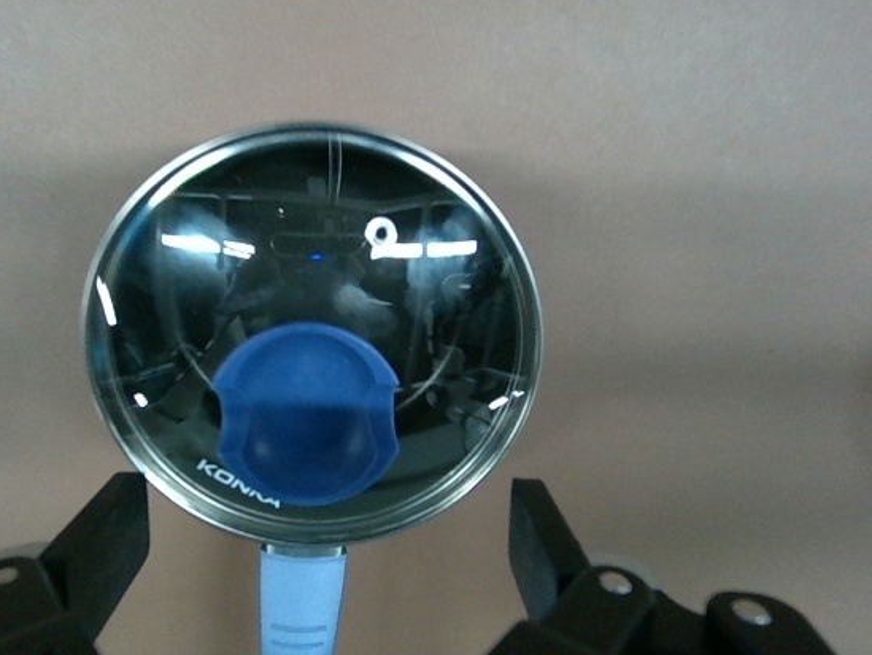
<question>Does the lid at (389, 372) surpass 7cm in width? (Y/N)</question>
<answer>Y.</answer>
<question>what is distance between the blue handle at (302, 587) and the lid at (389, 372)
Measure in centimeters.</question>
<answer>About 13.8cm.</answer>
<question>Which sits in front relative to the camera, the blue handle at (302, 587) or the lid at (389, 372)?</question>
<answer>The lid.</answer>
